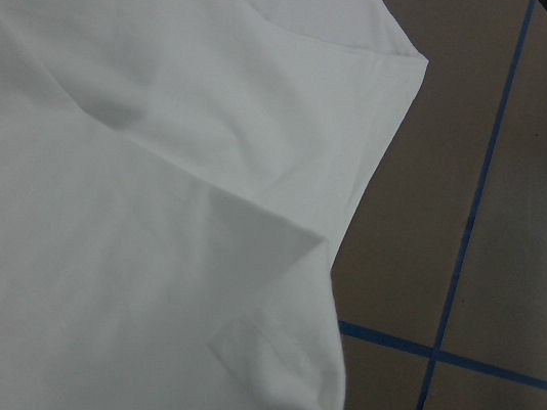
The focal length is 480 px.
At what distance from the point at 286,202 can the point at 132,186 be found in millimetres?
110

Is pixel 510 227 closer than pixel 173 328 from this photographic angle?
No

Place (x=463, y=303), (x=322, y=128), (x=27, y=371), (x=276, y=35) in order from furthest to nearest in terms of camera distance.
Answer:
(x=463, y=303), (x=322, y=128), (x=276, y=35), (x=27, y=371)

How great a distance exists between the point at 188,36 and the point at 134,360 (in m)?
0.197

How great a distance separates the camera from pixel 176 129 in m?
0.295

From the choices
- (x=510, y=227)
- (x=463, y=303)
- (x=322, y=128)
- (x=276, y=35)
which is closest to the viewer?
(x=276, y=35)

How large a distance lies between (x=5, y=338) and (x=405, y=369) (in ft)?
1.047

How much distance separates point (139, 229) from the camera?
284mm

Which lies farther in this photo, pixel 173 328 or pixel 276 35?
pixel 276 35

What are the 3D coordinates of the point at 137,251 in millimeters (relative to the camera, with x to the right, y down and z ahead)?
(-79, 27, 283)

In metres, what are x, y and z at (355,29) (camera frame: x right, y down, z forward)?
(0.065, -0.140, 0.372)

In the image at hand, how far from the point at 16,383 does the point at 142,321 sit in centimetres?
6.8

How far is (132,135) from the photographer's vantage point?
0.281m

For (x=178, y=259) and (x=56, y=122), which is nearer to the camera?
(x=56, y=122)

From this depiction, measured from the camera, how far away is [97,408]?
0.888 feet

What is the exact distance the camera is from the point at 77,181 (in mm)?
266

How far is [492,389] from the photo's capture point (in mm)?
505

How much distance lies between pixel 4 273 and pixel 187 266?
9.6 centimetres

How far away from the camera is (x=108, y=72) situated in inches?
10.69

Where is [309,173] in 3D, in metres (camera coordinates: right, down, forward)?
(0.027, -0.024, 0.354)

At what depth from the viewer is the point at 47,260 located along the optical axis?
0.260 metres

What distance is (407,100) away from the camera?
0.406 metres

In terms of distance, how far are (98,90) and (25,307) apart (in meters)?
0.123
